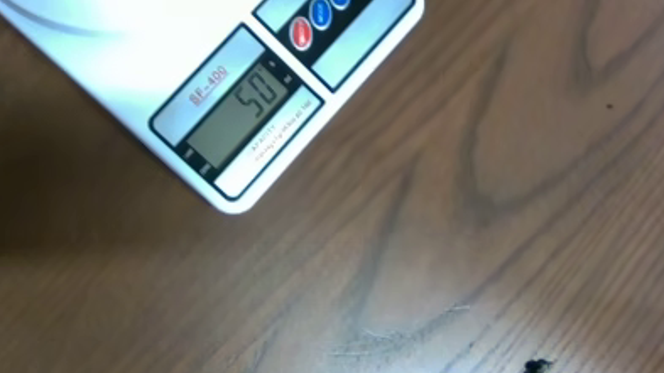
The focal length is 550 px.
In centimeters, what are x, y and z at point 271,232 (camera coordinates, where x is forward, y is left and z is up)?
(27.3, 3.1, -2.3)

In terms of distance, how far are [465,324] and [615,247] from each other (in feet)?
0.308

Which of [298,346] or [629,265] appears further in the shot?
[629,265]

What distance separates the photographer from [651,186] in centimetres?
32.2

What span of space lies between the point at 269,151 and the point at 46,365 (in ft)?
0.484

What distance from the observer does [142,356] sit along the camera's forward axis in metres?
0.251

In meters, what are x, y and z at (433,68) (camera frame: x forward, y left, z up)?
(0.304, -0.052, 0.062)

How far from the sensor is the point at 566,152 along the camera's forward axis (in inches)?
12.36

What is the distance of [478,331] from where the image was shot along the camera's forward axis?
28.9 cm

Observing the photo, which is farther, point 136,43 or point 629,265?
point 629,265

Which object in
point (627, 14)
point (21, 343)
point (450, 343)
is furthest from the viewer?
point (627, 14)

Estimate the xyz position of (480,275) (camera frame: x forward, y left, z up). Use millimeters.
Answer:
(294, -75, -47)

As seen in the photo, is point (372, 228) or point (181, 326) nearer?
point (181, 326)

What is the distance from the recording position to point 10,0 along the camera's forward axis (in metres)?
0.229

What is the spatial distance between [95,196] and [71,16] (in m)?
0.084

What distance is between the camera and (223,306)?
0.263m

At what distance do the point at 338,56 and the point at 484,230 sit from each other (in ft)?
0.384

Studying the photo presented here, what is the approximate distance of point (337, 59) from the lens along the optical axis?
27.6cm

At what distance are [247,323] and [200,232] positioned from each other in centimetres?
5.1

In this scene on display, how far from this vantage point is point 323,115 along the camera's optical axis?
0.272m

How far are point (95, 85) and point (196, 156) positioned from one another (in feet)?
0.186

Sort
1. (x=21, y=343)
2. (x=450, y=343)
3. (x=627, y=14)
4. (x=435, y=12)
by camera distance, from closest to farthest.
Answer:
(x=21, y=343) → (x=450, y=343) → (x=435, y=12) → (x=627, y=14)

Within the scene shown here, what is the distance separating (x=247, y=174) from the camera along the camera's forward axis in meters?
0.259
